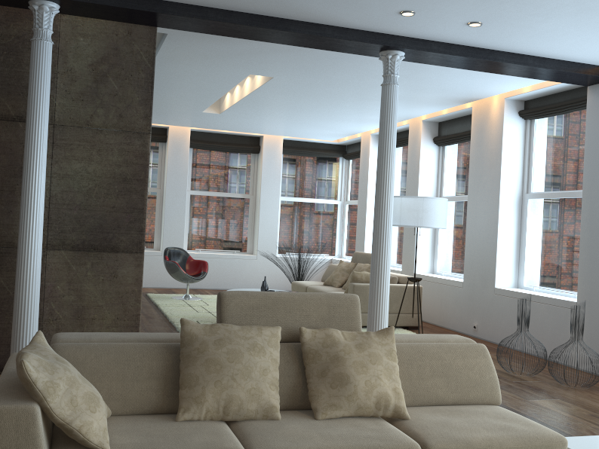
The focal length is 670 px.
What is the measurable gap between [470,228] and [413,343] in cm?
540

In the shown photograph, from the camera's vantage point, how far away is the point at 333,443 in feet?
9.46

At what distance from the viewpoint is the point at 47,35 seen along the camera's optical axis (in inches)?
198

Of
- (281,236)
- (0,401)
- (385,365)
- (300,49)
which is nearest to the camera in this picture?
(0,401)

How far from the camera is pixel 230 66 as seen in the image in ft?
23.9

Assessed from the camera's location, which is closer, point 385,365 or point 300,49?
point 385,365

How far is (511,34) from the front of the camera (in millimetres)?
5620

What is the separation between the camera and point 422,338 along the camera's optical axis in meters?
3.85

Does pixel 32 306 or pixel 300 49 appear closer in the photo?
pixel 32 306

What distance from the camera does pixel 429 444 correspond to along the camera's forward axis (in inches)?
118

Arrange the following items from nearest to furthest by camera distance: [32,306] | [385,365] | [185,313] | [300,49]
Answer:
1. [385,365]
2. [32,306]
3. [300,49]
4. [185,313]

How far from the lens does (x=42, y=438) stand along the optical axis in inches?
97.3

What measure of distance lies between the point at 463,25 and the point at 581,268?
2.95 m

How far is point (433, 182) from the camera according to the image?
33.7ft

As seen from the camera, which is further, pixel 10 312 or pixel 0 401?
pixel 10 312

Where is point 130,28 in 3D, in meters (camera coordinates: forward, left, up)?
(5.49, 1.40, 1.63)

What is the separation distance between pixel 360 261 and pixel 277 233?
317 centimetres

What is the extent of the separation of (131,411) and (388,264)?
131 inches

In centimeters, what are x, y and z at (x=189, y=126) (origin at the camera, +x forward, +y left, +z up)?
(1208, 199, 179)

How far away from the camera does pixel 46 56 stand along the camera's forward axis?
16.5ft

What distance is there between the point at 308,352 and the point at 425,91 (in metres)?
5.41

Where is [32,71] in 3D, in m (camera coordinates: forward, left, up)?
(5.00, 2.02, 1.16)

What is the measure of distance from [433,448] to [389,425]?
0.26 m
